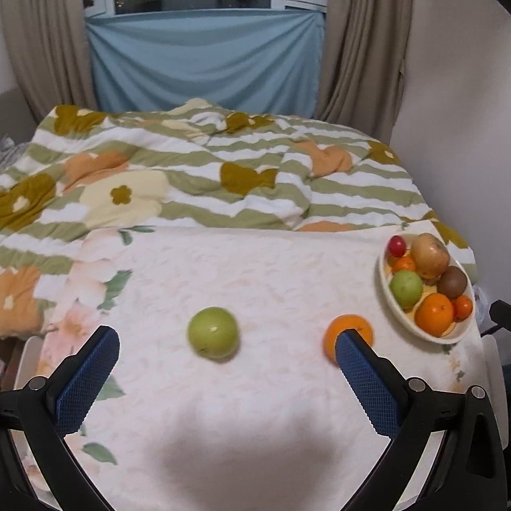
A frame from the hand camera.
### Before I do anything, I need to know how wide the green apple at (213, 332) is. (Unit: millimeters) Leave out the unit.
52

### What's the camera depth reading for the kiwi in millimeters? Leave out the unit.
286

### What's the depth to the green apple at (213, 332) in millimeters? Leave out the unit.
244

